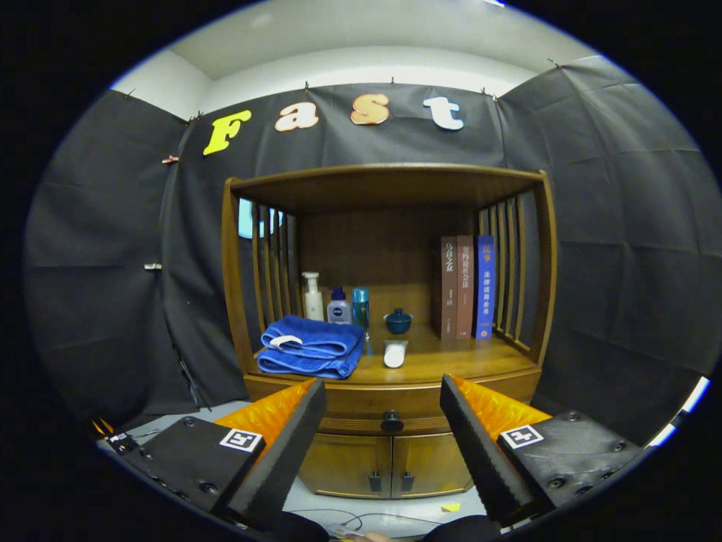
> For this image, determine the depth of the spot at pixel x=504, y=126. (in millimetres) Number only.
1018
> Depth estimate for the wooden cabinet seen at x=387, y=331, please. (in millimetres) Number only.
623
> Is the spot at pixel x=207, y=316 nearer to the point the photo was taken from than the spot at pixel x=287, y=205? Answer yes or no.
no
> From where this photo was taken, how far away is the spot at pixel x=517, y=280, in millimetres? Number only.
435
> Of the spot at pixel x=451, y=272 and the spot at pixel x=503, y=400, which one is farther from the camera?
spot at pixel x=451, y=272
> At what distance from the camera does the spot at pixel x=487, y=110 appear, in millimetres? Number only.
1020
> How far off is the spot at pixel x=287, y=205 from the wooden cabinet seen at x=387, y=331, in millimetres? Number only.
445
